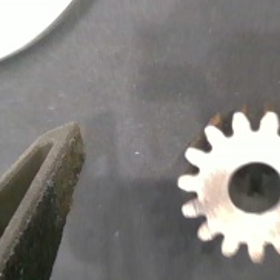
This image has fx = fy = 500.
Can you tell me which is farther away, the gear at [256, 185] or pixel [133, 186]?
pixel [133, 186]
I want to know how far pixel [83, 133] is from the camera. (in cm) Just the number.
16.5
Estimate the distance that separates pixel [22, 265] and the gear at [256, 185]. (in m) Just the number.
0.074
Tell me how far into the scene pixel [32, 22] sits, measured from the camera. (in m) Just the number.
0.155
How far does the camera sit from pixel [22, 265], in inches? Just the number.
3.6
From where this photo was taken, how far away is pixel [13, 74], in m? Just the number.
0.166
